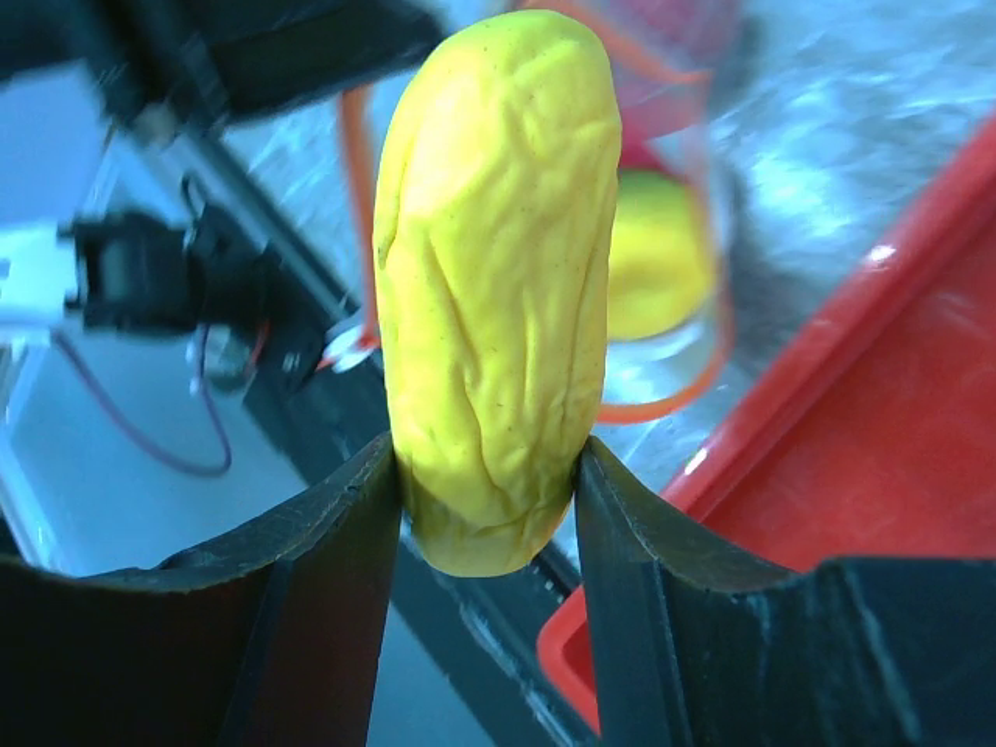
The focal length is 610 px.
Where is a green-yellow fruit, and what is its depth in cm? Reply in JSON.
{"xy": [495, 182], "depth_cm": 10.0}
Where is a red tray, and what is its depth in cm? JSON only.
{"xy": [856, 452], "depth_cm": 30.6}
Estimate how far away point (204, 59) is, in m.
0.174
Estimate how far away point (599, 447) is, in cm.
13.0
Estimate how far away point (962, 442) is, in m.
0.284
